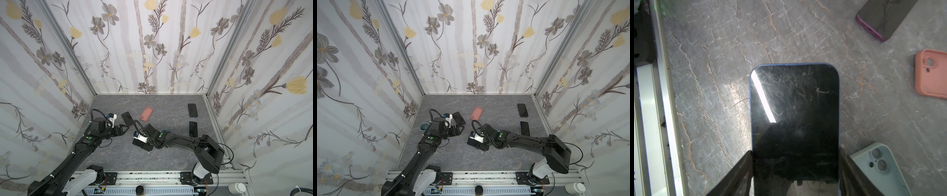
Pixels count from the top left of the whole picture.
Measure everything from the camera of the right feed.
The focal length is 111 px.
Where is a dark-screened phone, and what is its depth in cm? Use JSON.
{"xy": [795, 110], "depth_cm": 8.7}
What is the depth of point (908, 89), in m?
0.190
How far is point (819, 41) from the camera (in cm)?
19.4
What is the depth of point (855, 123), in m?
0.177
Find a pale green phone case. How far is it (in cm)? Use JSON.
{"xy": [879, 167], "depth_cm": 16.9}
